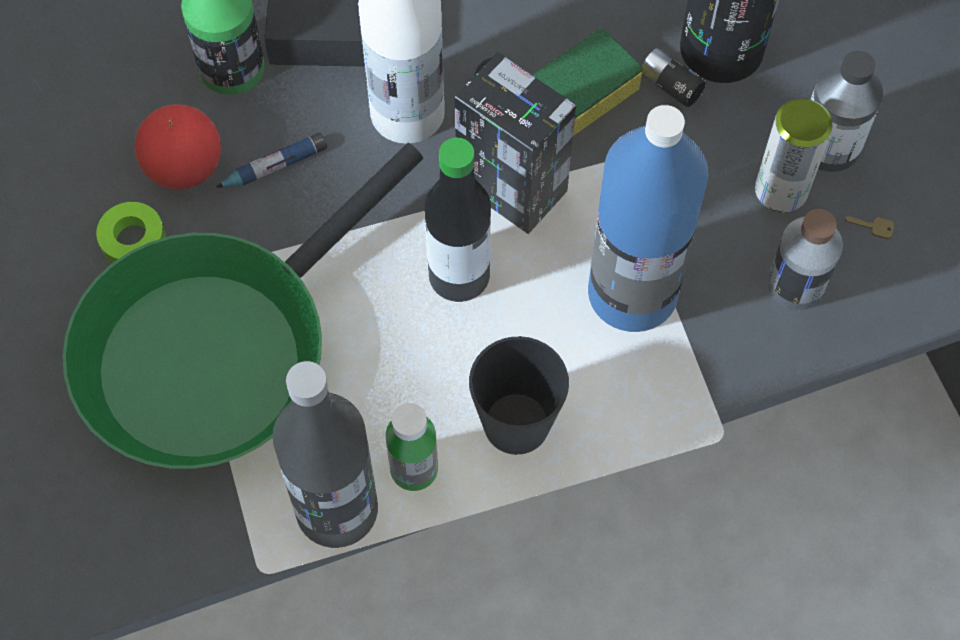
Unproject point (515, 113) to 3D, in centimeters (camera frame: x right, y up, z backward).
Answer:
(3.2, 18.8, -151.6)

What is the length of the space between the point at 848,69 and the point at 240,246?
0.597 m

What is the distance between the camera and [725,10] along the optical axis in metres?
1.611

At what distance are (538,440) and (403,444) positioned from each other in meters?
0.140

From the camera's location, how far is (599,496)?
7.193ft

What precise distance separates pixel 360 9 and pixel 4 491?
55.1cm

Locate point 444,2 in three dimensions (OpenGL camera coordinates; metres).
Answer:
(-0.038, 0.336, -1.764)

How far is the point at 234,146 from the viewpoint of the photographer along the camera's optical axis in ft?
5.540

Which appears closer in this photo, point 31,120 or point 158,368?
point 158,368

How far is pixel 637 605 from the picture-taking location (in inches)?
83.88

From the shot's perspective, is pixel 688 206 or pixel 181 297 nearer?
pixel 688 206

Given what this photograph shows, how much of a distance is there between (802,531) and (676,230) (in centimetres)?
86.6

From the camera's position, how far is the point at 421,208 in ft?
5.442

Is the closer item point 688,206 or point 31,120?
point 688,206

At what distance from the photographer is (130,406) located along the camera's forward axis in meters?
1.564

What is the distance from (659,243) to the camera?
1436mm

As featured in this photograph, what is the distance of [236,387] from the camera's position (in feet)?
5.158
